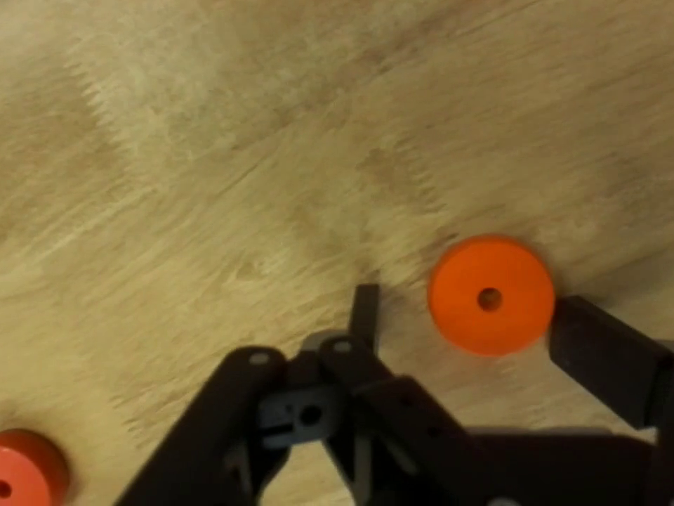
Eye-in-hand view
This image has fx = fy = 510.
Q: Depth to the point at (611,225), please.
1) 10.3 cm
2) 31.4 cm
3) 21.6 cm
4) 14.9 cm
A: 4
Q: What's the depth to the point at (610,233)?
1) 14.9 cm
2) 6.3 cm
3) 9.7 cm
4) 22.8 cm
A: 1
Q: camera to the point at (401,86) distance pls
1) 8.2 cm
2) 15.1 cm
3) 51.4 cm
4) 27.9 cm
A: 2
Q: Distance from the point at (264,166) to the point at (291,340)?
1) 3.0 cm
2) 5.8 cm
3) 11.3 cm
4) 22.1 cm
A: 2
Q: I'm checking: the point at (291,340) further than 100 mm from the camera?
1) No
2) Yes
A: 2
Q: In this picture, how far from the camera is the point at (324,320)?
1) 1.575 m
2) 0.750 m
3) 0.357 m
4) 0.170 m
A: 4
